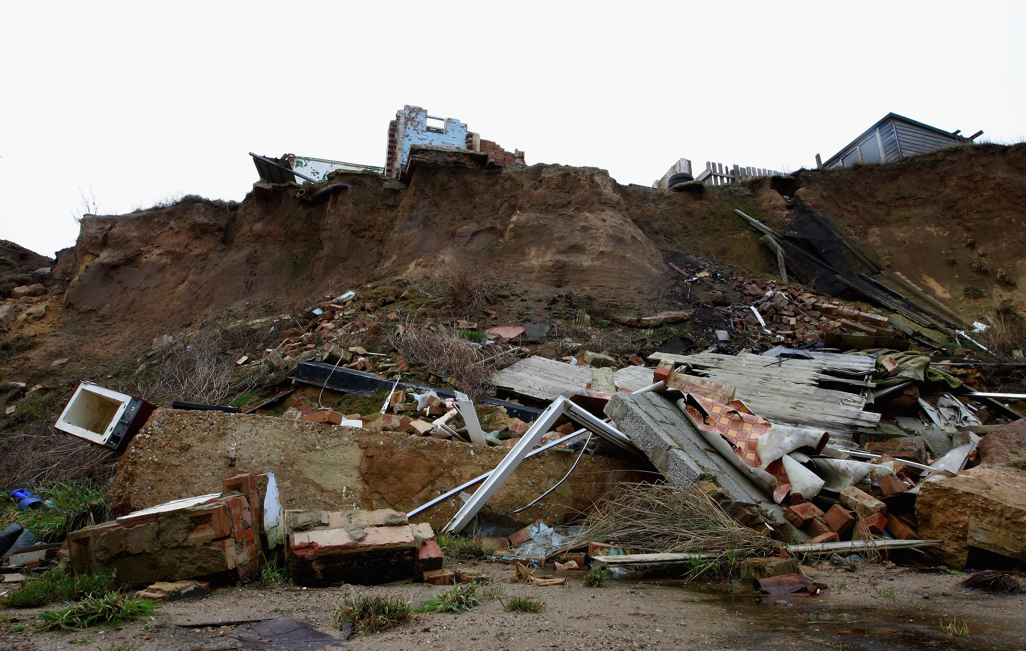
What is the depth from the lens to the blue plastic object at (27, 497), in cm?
481.2
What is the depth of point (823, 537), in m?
3.56
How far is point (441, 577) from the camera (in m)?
2.90
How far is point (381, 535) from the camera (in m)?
2.96
